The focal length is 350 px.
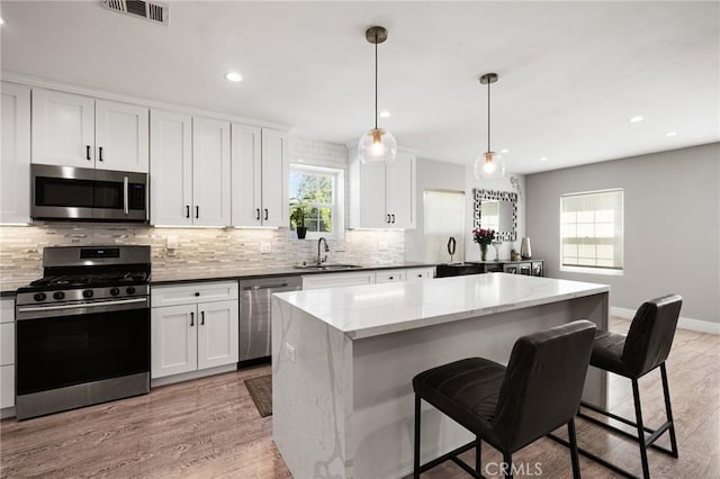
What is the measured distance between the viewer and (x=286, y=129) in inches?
153

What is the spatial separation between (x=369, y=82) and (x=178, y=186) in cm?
203

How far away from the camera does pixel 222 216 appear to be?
139 inches

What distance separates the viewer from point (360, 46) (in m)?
2.27

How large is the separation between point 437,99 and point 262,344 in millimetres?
2875

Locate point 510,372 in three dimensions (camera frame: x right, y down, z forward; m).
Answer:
(0.53, 0.47, 1.22)

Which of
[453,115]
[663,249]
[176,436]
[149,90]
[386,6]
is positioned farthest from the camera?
[663,249]

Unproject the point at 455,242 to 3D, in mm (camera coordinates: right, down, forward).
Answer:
(1596, 47, 5820)

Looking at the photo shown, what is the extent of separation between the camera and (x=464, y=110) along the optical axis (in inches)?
135

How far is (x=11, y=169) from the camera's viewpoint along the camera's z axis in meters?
2.66

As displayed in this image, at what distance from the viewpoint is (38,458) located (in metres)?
2.04

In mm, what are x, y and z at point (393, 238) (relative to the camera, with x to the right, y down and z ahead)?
(487, -8, 5086)

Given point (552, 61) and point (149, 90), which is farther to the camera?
point (149, 90)

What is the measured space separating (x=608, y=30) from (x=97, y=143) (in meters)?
3.86

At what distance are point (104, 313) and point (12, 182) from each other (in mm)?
1224

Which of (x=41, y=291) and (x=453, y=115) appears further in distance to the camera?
(x=453, y=115)

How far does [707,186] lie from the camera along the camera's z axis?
464cm

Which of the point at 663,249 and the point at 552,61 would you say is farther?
the point at 663,249

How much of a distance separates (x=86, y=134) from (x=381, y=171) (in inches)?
123

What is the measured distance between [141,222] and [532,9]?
11.1 feet

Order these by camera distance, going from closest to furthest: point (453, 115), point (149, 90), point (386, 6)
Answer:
point (386, 6), point (149, 90), point (453, 115)

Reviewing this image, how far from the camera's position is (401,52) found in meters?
2.34

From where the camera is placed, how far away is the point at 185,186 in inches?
132
